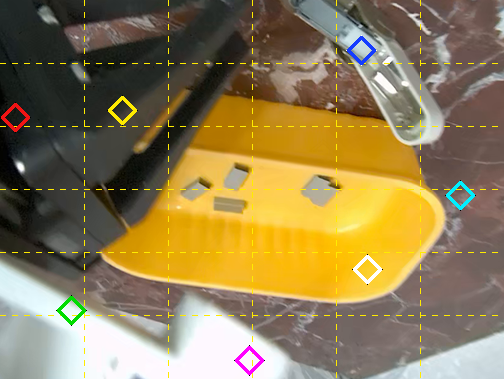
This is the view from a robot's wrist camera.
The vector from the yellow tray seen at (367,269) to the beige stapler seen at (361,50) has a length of 19.6 centimeters.
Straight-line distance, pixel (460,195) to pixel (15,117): 34.4 centimeters.
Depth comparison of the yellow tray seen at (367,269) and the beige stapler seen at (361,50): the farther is the yellow tray.
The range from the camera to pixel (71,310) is 10.1 centimeters.
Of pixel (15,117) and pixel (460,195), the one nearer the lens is pixel (15,117).
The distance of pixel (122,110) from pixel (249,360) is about 6.7 centimeters.
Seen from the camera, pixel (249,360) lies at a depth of 10.0 centimeters.
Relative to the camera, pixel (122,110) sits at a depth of 11.2 centimeters.
